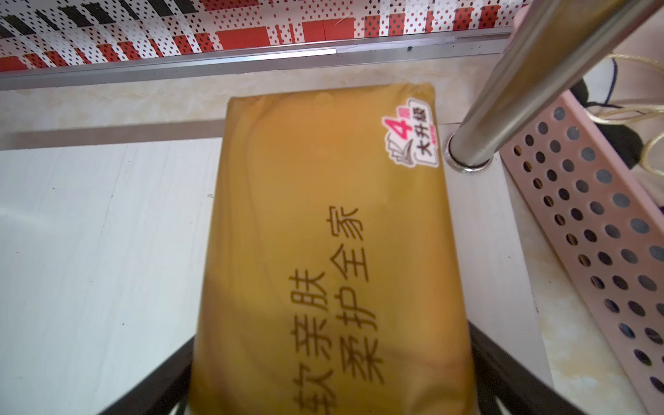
Work out how far the spot at x=425, y=320 is from the camera's viewpoint. A rough figure will do.

~61 mm

Locate a shiny gold soft tissue pack with one point. It may not be in the frame, in which case answer 'missing'.

x=324, y=234

From where this photo was taken, how far away is the pink perforated plastic basket? A rough figure will do. It may not be in the frame, in which case answer 'missing'.

~161 mm

The spot at x=534, y=236: more than 81 mm from the lens or not?

yes

Tell me whether the spot at x=133, y=182 is closer to the camera than the chrome leg. It may not be in the frame, in which case answer 'missing'.

no

